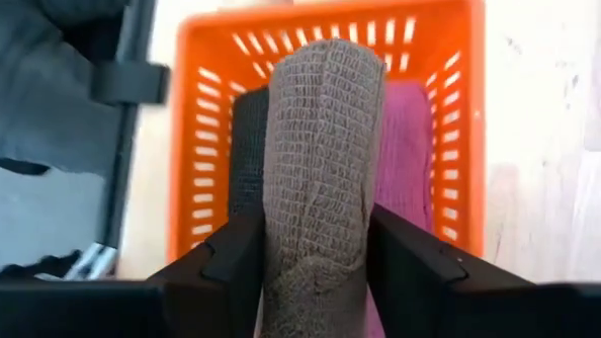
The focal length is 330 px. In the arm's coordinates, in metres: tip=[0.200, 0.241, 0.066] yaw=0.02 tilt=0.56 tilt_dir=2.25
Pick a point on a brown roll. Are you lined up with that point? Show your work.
Brown roll: at (320, 166)
Going straight down, the gripper lands at: (309, 214)
Gap right in the picture: about 0.010 m
Gap up in the picture: about 0.014 m
Picture right, in the arm's axes = (cos(yaw), sin(yaw)) = (cos(0.02), sin(0.02)) = (1.000, 0.020)
Picture up, in the arm's axes = (-sin(yaw), cos(yaw)) = (-0.020, 1.000)
Move = gap right * picture right + gap up * picture up = 0.010 * (1.000, 0.020) + 0.014 * (-0.020, 1.000) = (0.010, 0.014) m
New position = tip + move = (0.200, 0.241) + (0.010, 0.014) = (0.210, 0.255) m
Length of the move = sqrt(0.010^2 + 0.014^2) = 0.017 m
Lined up (within 0.02 m)? 0.017 < 0.02, so yes
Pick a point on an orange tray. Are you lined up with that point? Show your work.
Orange tray: at (459, 125)
Going straight down, the gripper lands at: (309, 214)
Gap right in the picture: about 0.049 m
Gap up in the picture: about 0.030 m
Picture right, in the arm's axes = (cos(yaw), sin(yaw)) = (cos(0.02), sin(0.02)) = (1.000, 0.020)
Picture up, in the arm's axes = (-sin(yaw), cos(yaw)) = (-0.020, 1.000)
Move = gap right * picture right + gap up * picture up = 0.049 * (1.000, 0.020) + 0.030 * (-0.020, 1.000) = (0.048, 0.031) m
New position = tip + move = (0.200, 0.241) + (0.048, 0.031) = (0.248, 0.272) m
Length of the move = sqrt(0.048^2 + 0.031^2) = 0.057 m
Lined up (within 0.02 m)? 0.057 >= 0.02, so no
